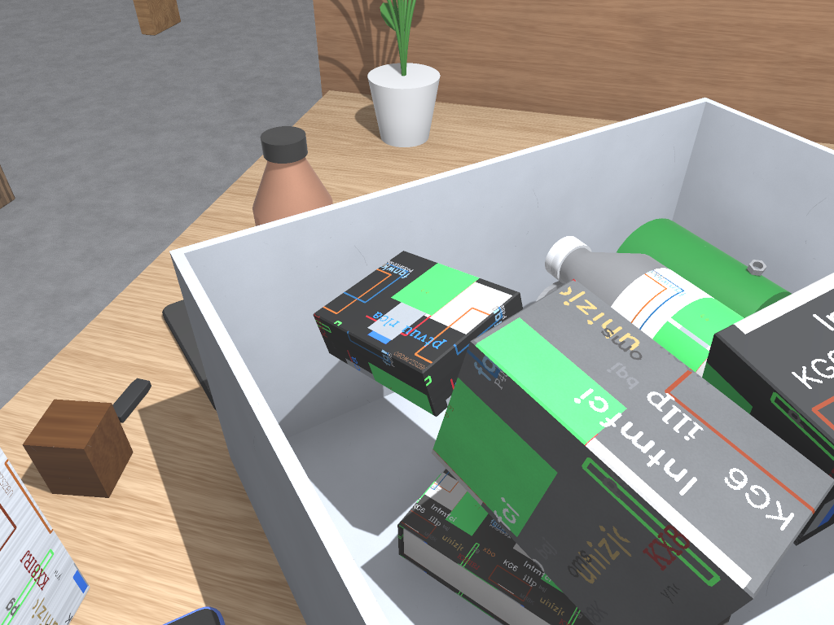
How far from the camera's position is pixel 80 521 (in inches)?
16.06

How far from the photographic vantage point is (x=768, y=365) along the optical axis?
0.239 m

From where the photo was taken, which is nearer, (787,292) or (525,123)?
(787,292)

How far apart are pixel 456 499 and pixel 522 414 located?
0.166 meters

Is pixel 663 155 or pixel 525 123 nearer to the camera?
pixel 663 155

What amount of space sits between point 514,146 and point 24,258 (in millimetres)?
1454

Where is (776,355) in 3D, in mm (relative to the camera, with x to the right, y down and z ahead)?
(133, 16, 242)

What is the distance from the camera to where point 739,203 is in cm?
49.0

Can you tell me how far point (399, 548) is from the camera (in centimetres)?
38.1

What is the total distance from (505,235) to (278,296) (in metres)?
0.165

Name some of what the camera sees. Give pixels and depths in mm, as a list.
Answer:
- box [414,325]: 312 mm
- plug [131,398]: 478 mm

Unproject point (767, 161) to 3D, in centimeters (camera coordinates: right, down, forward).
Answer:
(24.6, -10.6, 45.9)

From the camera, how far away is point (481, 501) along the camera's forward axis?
0.273 metres

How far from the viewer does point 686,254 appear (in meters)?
0.465

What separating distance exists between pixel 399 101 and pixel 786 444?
24.82 inches

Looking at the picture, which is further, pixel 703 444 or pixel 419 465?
pixel 419 465

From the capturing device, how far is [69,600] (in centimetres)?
35.6

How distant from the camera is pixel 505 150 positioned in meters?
0.805
